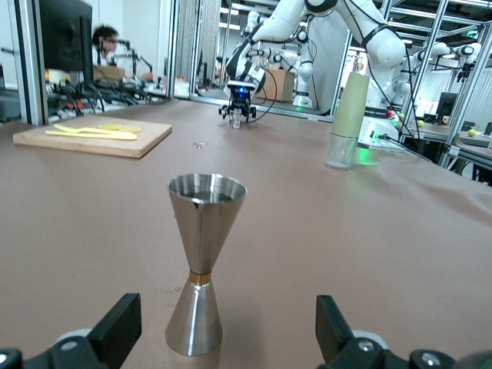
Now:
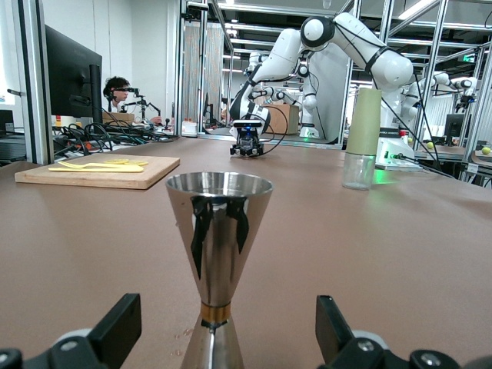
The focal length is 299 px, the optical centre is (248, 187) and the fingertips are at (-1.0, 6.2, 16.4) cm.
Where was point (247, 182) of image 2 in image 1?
[228, 185]
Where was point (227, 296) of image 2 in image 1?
[209, 267]
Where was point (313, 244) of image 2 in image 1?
[288, 221]
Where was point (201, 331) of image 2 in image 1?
[188, 290]
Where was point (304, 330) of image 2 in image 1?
[270, 293]
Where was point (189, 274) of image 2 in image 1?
[179, 243]
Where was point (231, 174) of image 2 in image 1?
[216, 177]
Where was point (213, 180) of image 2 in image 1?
[202, 181]
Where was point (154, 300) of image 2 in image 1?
[150, 263]
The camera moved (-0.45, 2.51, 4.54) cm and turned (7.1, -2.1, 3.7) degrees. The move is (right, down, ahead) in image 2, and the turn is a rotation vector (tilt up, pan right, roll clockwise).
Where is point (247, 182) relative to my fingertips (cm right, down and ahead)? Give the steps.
Match in image 1: (228, 185)
Lens distortion: small
Corrected for the turn = (228, 185) rotated by (-7.1, 2.1, -3.7) degrees = (240, 223)
Shift in y = 223 − 182 = 41 px
Pixels from centre = 223 − 187 = 36 px
Depth = (focal length × move down − pixels from centre × move ahead) / shift = (299 × 2.51 − 36 × 4.54) / 41 = (750.49 − 163.44) / 41 = 587.05 / 41 = 14.3 cm
Right of the camera = (x − centre x) × depth / focal length = (247 − 248) × 14.3 / 299 = 0.0 cm
Down from the camera = (y − centre y) × depth / focal length = (182 − 187) × 14.3 / 299 = -0.2 cm
From the fingertips = (right, down, depth) − fingertips = (0.0, -0.2, 14.3) − (-1.0, 6.2, 16.4) = (1.0, -6.4, -2.1) cm
Between the fingers? no
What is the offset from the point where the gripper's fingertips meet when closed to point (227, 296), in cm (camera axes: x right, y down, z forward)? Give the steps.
Match in image 1: (209, 267)
Lens distortion: small
Corrected for the turn = (209, 267) rotated by (-7.1, 2.1, -3.7) degrees = (225, 310)
Shift in y = 310 − 296 = 14 px
Pixels from centre = 310 − 187 = 123 px
Depth = (focal length × move down − pixels from centre × move ahead) / shift = (299 × 2.51 − 123 × 4.54) / 14 = (750.49 − 558.42) / 14 = 192.07 / 14 = 13.7 cm
Right of the camera = (x − centre x) × depth / focal length = (227 − 248) × 13.7 / 299 = -1.0 cm
Down from the camera = (y − centre y) × depth / focal length = (296 − 187) × 13.7 / 299 = 5.0 cm
From the fingertips = (right, down, depth) − fingertips = (-1.0, 5.0, 13.7) − (-1.0, 6.2, 16.4) = (0.0, -1.2, -2.7) cm
Between the fingers? maybe
